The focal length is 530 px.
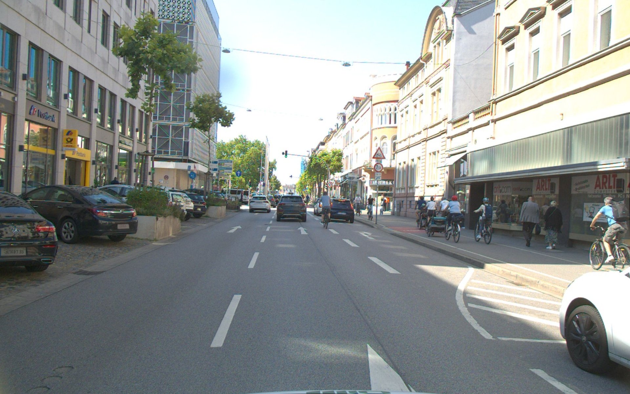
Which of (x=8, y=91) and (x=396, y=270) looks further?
(x=8, y=91)

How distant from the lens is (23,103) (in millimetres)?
25787

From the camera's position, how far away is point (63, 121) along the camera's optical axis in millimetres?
30564

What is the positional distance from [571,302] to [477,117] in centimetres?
2567

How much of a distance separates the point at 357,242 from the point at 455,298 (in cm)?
1017

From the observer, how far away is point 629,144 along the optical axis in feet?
52.7

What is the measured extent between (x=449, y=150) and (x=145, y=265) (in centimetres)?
2616

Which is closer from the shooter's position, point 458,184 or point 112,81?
point 458,184

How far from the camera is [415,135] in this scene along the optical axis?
43967mm

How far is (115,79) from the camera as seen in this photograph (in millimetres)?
39310

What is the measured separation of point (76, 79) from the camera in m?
32.6

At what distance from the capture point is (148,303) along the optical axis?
7.48 meters

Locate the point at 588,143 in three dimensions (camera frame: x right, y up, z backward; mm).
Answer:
(9601, 1712, -18977)

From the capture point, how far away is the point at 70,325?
6.23 m

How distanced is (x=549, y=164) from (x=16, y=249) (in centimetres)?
1867

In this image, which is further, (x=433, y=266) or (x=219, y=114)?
(x=219, y=114)

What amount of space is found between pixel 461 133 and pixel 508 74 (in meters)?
6.52

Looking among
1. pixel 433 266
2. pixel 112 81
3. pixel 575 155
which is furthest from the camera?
pixel 112 81

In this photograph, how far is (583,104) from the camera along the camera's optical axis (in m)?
19.1

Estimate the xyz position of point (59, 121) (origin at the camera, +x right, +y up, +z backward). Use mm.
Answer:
(-14828, 3924, -30098)

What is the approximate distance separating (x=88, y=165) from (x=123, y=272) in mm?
27201

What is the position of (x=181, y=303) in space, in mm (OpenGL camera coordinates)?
(-1973, -1484, -7519)

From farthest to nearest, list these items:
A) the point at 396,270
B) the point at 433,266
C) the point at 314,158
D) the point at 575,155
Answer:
the point at 314,158 > the point at 575,155 > the point at 433,266 > the point at 396,270
